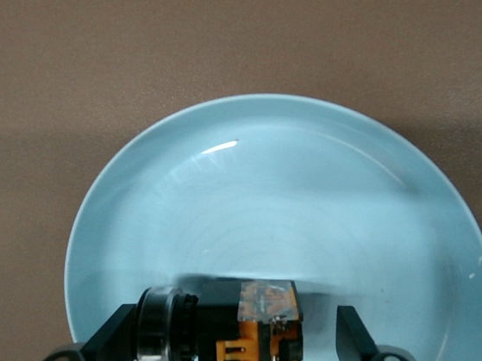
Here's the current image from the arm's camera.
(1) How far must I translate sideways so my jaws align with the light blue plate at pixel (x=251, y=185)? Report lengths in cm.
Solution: Estimate: 0.7 centimeters right.
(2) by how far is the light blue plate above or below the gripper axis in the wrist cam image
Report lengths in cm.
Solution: 6.9 centimeters up in the tool frame.
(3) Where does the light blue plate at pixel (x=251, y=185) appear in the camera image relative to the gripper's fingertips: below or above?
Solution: The light blue plate at pixel (x=251, y=185) appears above the gripper's fingertips in the camera image.
